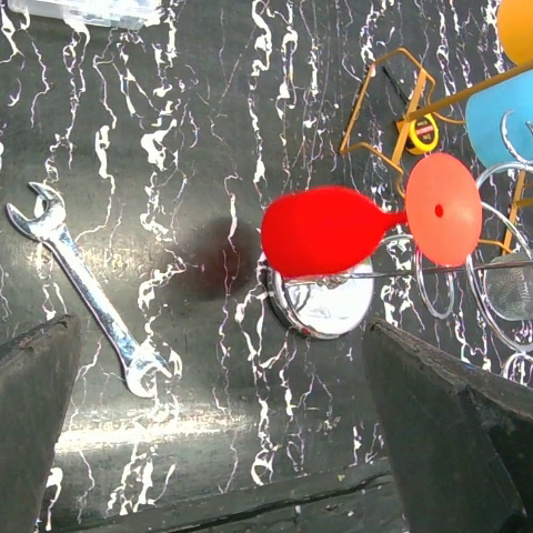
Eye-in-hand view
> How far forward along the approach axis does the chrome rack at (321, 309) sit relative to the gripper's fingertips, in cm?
23.6 cm
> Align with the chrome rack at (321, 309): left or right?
Right
